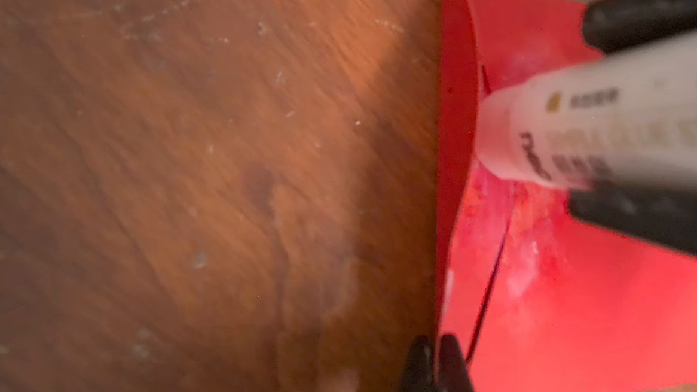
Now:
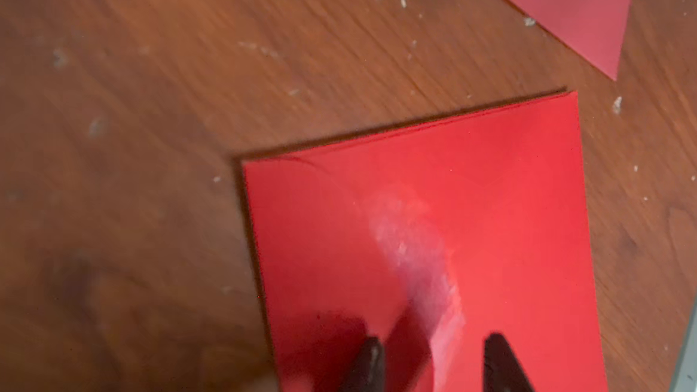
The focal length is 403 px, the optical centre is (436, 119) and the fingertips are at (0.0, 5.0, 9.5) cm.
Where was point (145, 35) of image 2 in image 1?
[313, 13]
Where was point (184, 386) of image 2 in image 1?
[330, 287]
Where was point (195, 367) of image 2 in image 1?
[338, 273]
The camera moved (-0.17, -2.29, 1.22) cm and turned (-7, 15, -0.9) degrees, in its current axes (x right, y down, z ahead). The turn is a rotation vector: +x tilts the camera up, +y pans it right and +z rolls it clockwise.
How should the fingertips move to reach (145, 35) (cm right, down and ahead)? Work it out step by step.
Match in image 1: (313, 13)
Lens distortion: small
Without the rotation = (313, 13) rotated by (7, -15, 0.9) degrees = (178, -63)
Parallax in y = -63 - 35 = -98 px
Pixels from centre = -63 - 119 = -182 px
Depth = (focal length * move down - pixels from centre * move ahead) / parallax = (403 * (-2.29) - (-182) * 1.22) / (-98) = (-922.87 - (-222.04)) / (-98) = -700.83 / (-98) = 7.2 cm
Right of the camera = (x - centre x) * depth / focal length = (145 - 436) * 7.2 / 403 = -5.2 cm
Down from the camera = (y - centre y) * depth / focal length = (35 - 119) * 7.2 / 403 = -1.5 cm
From the fingertips = (right, down, depth) - fingertips = (-5.2, -1.5, 7.2) - (0.0, 5.0, 9.5) = (-5.2, -6.5, -2.3) cm
Would the fingertips close on that exact spot? no
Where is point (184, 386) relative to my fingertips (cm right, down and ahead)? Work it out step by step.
Match in image 1: (330, 287)
Lens distortion: small
Without the rotation = (330, 287) rotated by (7, -15, 0.9) degrees = (211, 244)
Parallax in y = 244 - 386 = -142 px
Pixels from centre = 244 - 119 = 125 px
Depth = (focal length * move down - pixels from centre * move ahead) / parallax = (403 * (-2.29) - 125 * 1.22) / (-142) = (-922.87 - 152.5) / (-142) = -1075.37 / (-142) = 7.6 cm
Right of the camera: about -4.8 cm
Down from the camera: about 4.7 cm
From the fingertips = (right, down, depth) - fingertips = (-4.8, 4.7, 7.6) - (0.0, 5.0, 9.5) = (-4.8, -0.3, -1.9) cm
Would the fingertips close on that exact spot? maybe
